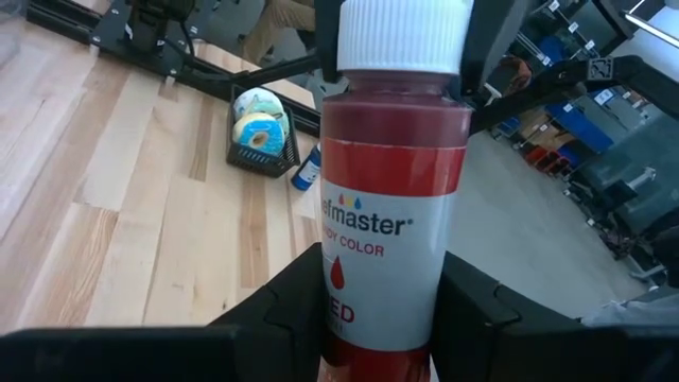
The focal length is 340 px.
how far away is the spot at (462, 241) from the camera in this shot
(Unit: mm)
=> 2635 millimetres.
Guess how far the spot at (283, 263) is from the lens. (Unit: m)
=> 0.466 metres.
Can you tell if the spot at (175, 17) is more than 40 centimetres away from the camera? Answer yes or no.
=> Yes.
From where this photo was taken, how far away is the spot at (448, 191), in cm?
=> 7.5 centimetres.
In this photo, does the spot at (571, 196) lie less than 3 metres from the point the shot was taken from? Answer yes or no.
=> No.
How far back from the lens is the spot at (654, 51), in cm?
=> 453.0 centimetres.
